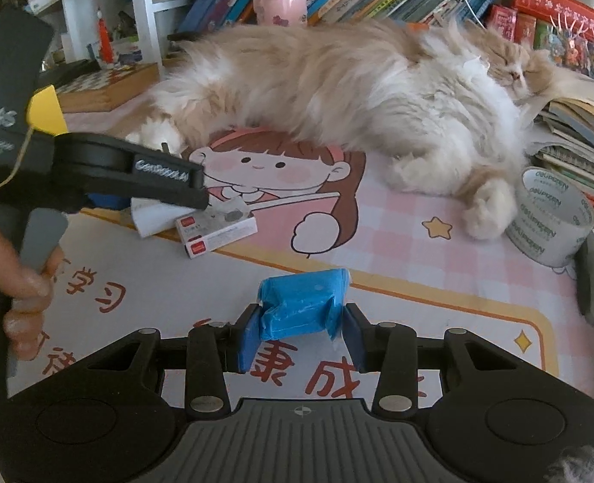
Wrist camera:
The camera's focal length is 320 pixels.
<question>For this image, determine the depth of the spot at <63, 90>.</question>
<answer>Its depth is about 19.6 inches.</answer>
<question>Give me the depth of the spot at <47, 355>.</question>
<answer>It's roughly 6.3 inches from the lens.</answer>
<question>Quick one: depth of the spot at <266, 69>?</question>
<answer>About 12.2 inches from the camera.</answer>
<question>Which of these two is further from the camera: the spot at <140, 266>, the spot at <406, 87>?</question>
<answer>That would be the spot at <406, 87>.</answer>
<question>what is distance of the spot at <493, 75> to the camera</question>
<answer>It's about 9.8 inches away.</answer>
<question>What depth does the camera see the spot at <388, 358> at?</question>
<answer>Maybe 2.9 inches.</answer>
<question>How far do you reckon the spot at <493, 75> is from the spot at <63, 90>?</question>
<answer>Somewhere around 30.0 inches.</answer>
